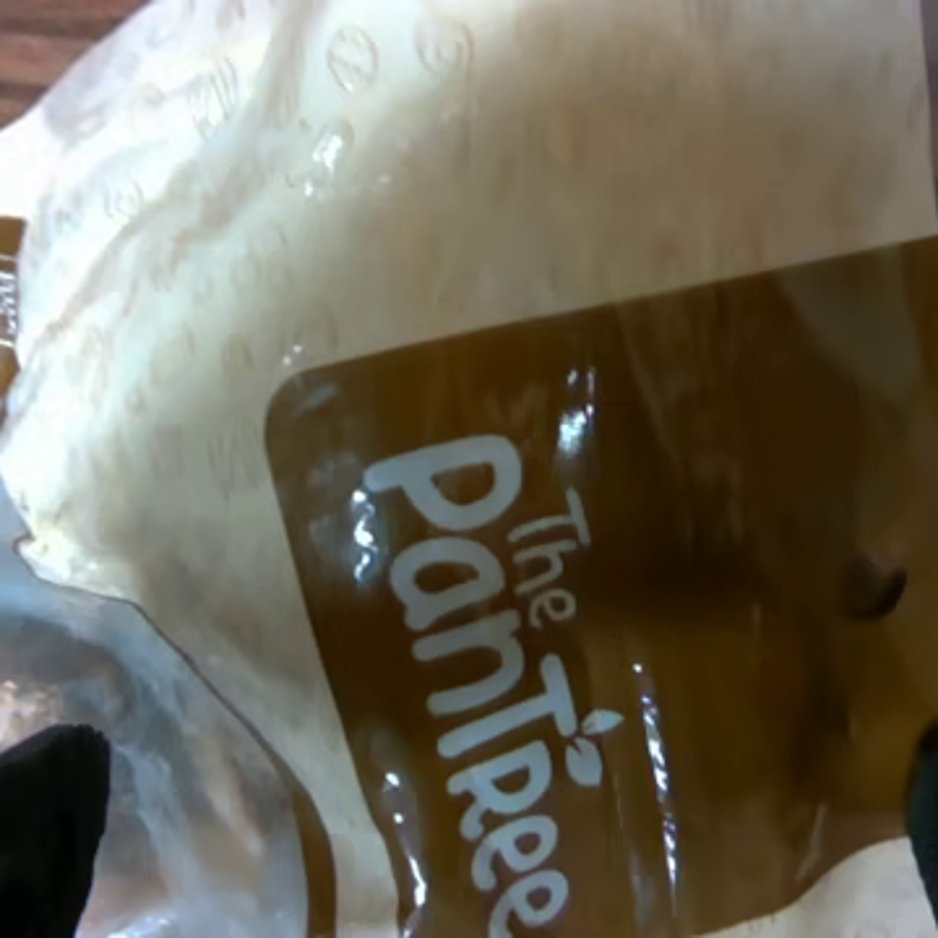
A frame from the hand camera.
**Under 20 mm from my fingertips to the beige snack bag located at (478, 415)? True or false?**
false

